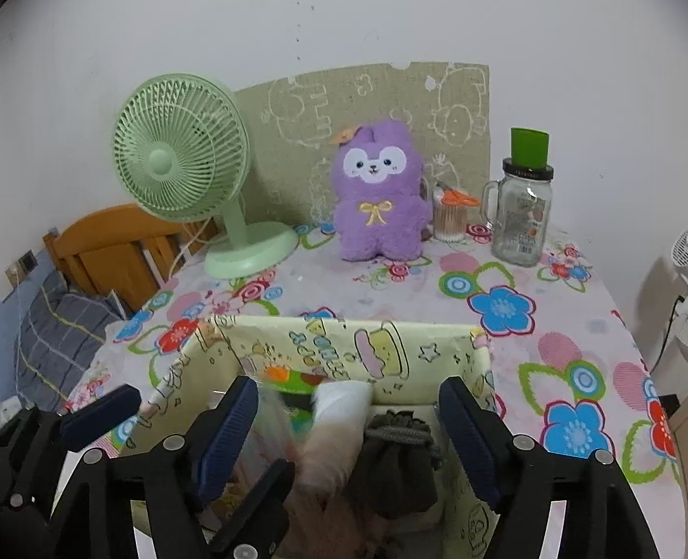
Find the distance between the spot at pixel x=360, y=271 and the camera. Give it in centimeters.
41.2
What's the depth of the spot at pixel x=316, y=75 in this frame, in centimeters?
41.5
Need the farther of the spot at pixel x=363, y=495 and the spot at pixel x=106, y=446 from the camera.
spot at pixel x=106, y=446
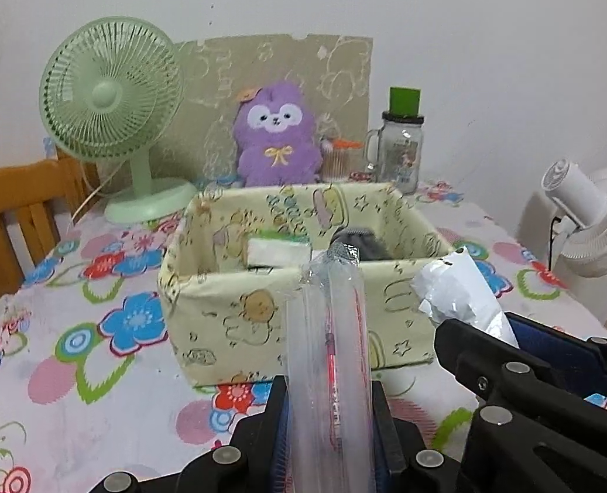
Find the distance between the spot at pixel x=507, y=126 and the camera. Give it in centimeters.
69.9
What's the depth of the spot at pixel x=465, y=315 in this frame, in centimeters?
11.9
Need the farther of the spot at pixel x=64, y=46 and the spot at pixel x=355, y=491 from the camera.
spot at pixel x=64, y=46
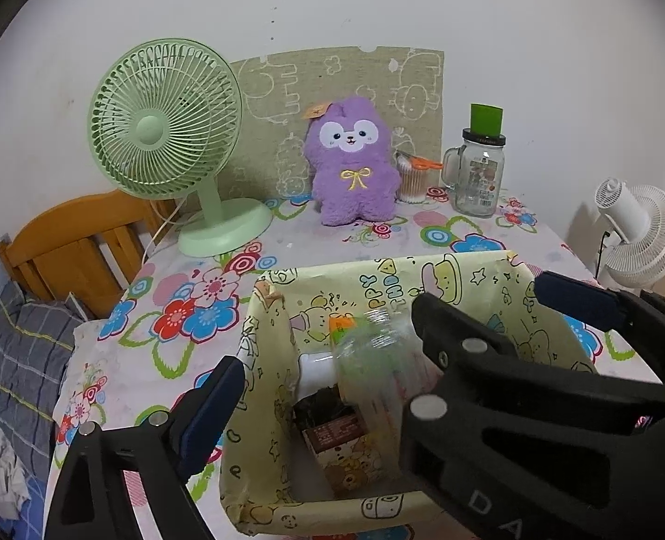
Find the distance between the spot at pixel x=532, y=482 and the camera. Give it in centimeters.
2.8
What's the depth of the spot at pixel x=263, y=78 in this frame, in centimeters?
40.9
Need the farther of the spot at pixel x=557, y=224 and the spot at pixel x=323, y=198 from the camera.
spot at pixel x=557, y=224
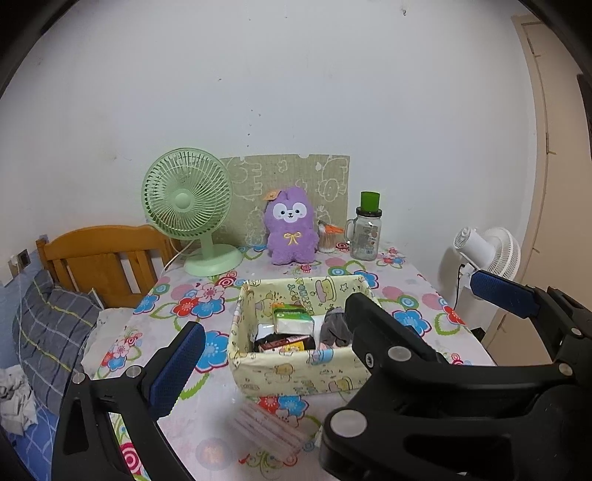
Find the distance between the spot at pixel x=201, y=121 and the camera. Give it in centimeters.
53.6
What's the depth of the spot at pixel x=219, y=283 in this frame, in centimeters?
52.3
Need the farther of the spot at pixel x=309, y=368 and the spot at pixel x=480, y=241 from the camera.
spot at pixel x=480, y=241
